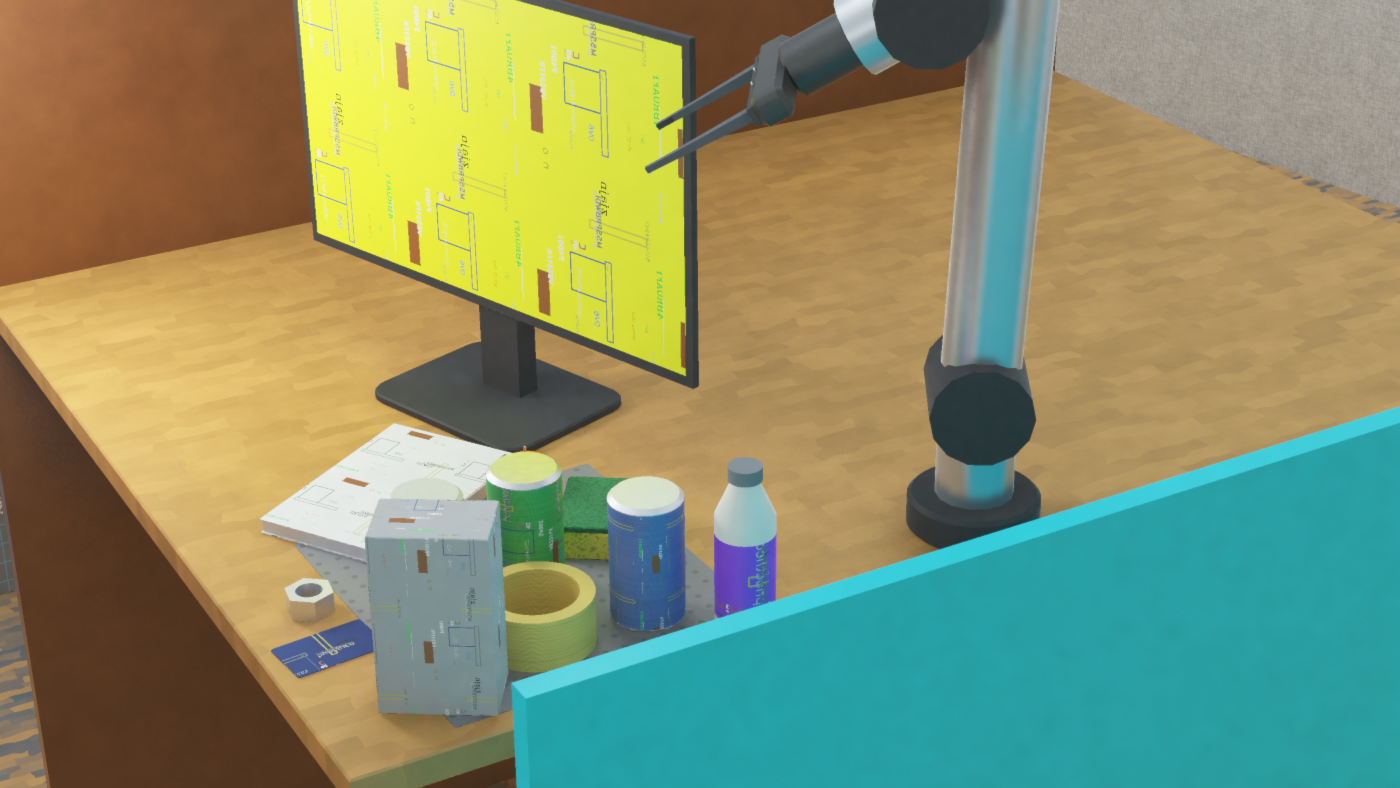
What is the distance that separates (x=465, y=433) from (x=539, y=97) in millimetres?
353

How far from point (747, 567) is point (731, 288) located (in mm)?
752

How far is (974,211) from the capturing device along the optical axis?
6.759 feet

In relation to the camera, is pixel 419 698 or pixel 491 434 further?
pixel 491 434

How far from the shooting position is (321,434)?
240.4 centimetres

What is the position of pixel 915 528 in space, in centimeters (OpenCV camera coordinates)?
(19.9, 12.4, 220.1)

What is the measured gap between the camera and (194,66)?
275.7 cm

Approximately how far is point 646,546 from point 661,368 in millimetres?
295

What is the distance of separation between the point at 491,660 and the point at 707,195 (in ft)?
3.810

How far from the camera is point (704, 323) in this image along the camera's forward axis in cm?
263.5

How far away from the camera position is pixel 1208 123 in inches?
223.46

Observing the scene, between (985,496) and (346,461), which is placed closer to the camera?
(985,496)

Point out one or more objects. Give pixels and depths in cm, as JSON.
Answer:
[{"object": "nut", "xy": [309, 600], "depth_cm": 207.8}, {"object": "monitor", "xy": [510, 193], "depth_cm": 233.5}]

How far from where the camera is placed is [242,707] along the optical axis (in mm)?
3133

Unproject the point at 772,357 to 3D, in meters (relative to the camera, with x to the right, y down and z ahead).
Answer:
(0.078, -0.039, 2.556)

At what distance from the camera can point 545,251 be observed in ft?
7.641

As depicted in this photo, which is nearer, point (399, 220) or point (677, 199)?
point (677, 199)

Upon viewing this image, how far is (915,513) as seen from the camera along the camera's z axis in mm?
2195
